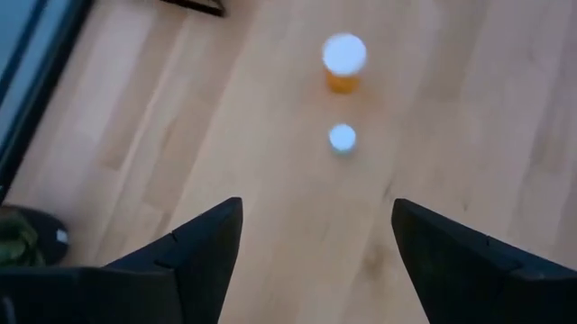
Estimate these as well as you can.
How should I move — left/right, up/down — so the gripper aims at the white cap at (343, 49)?
Answer: I'd say 45 millimeters to the right and 66 millimeters up.
Along the approach vector, what's the offset from the TCP to the white cap at (343, 49)?
Answer: Around 233 millimeters forward.
